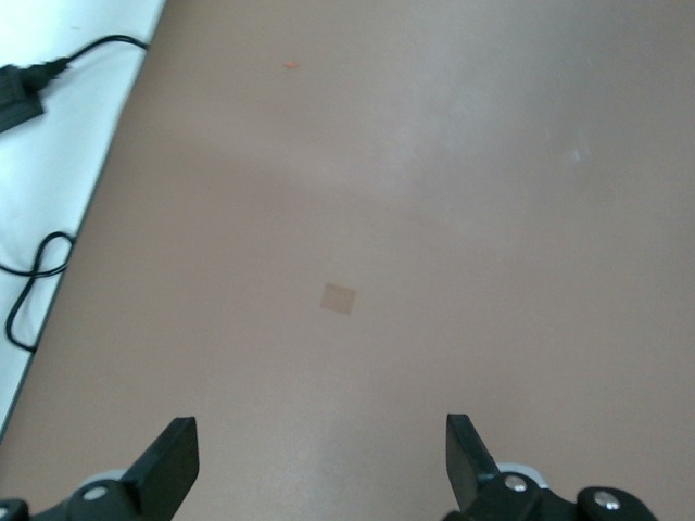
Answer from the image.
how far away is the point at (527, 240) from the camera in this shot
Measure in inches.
Looking through the camera, the point at (527, 240) is about 14.4 in away.
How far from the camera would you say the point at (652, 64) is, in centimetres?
The camera sees the point at (652, 64) at a depth of 35.6 cm.
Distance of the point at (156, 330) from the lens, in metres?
The distance between the lens and the point at (156, 330) is 0.417 m.
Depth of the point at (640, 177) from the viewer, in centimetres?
The range from the camera to the point at (640, 177) is 35.4 cm.
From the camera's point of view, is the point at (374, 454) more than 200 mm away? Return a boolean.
true
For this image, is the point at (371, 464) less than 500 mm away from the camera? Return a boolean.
true
